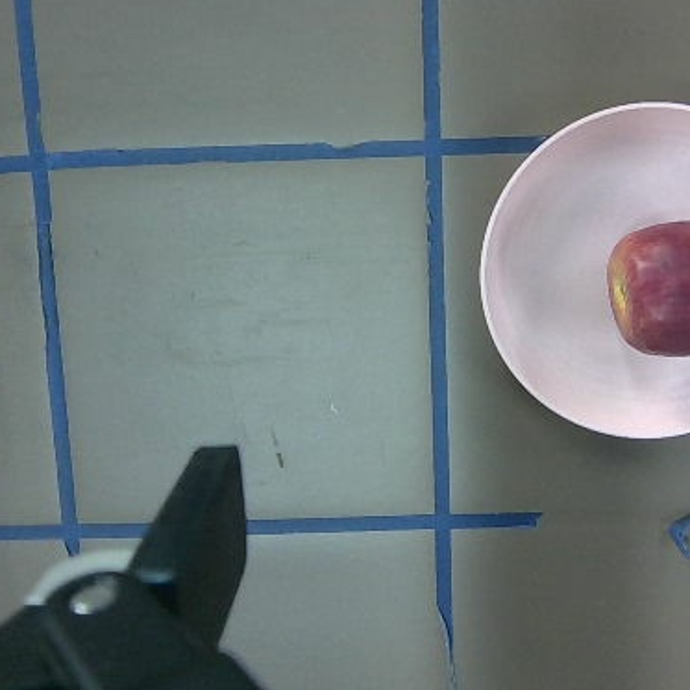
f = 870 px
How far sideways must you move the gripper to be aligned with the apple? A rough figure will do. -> Right: 4 inches
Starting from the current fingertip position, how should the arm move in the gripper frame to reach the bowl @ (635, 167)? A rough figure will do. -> Right: 4 inches, up: 1 inch, forward: 14 inches
